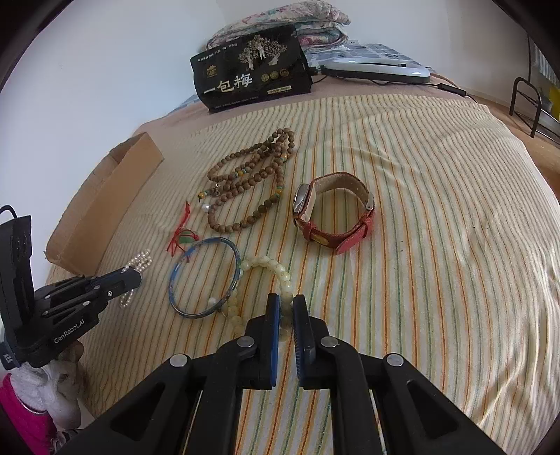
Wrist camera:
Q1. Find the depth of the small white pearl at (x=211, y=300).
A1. 14.2 cm.

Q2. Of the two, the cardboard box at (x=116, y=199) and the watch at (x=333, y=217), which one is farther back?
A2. The cardboard box.

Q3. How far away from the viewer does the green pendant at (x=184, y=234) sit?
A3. 18.8 cm.

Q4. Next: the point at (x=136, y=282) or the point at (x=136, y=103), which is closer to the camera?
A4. The point at (x=136, y=282).

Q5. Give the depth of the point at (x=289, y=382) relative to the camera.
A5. 10.4 cm.

